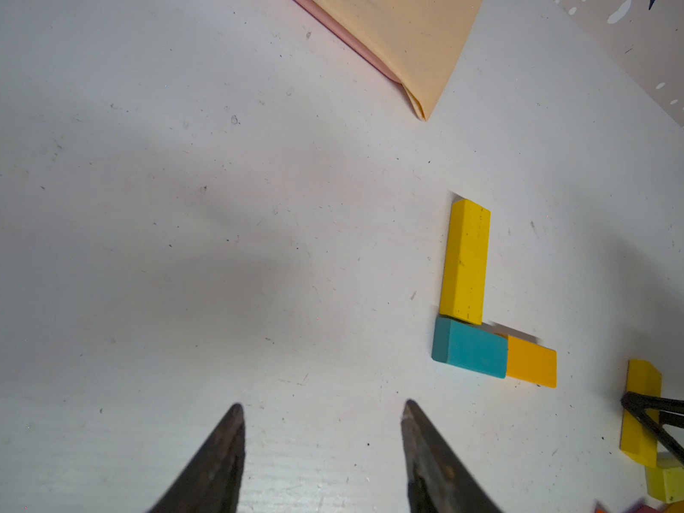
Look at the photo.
From the image, the width of the yellow block seen at (469,228) is estimated at 0.033 m.
Along its longest axis, the yellow block seen at (469,228) measures 0.090 m.
By my estimate, the orange block seen at (532,360) is 0.233 m from the camera.
